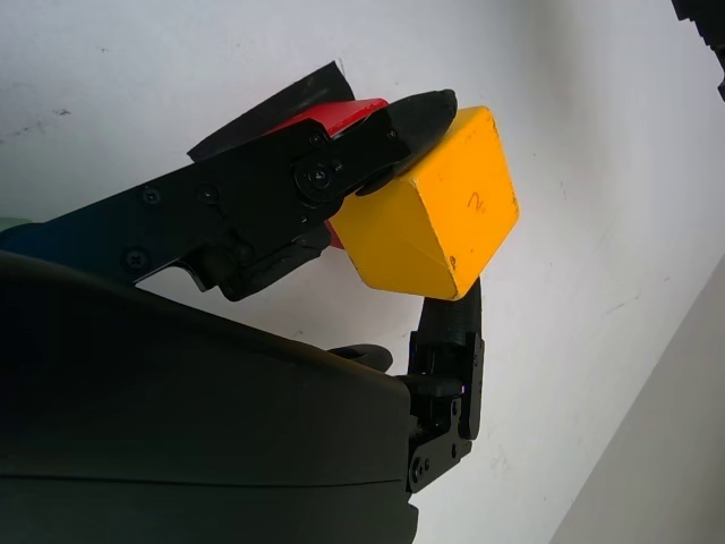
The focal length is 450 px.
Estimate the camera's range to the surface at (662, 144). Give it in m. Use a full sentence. Relative to the camera, the surface at (662, 144) sits at a depth of 0.51 meters.
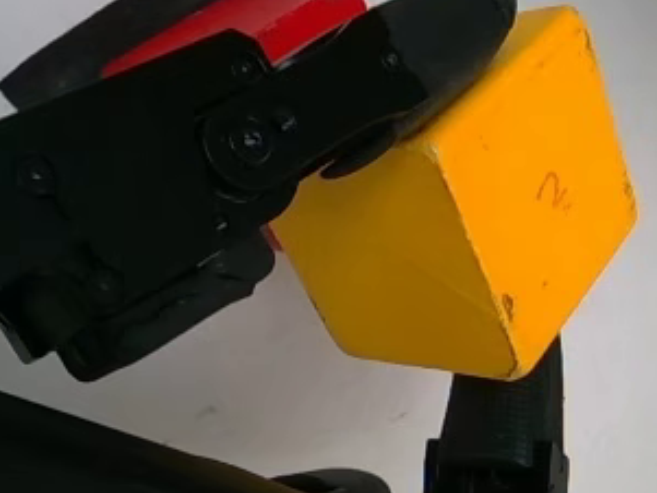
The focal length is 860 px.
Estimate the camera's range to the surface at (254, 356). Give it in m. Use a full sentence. Relative to the camera, the surface at (254, 356) sits at a depth of 0.26 meters.
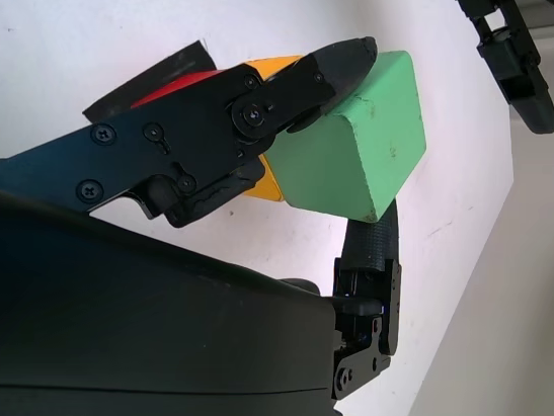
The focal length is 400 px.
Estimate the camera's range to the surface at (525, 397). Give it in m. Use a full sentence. Relative to the camera, the surface at (525, 397) sits at a depth of 0.59 meters.
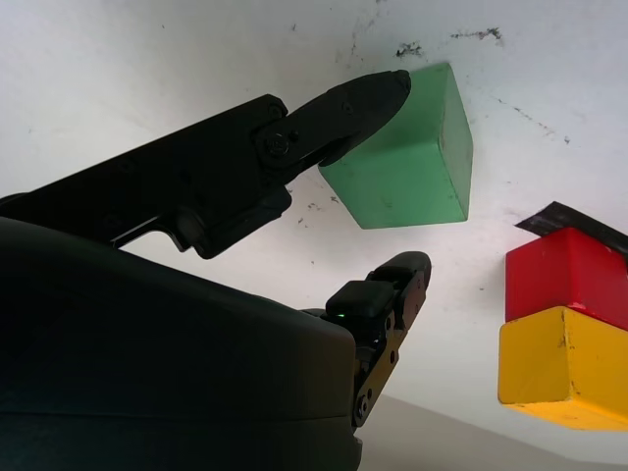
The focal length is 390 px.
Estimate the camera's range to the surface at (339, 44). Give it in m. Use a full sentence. Relative to the camera, the surface at (339, 44) sits at a depth of 0.16 meters.
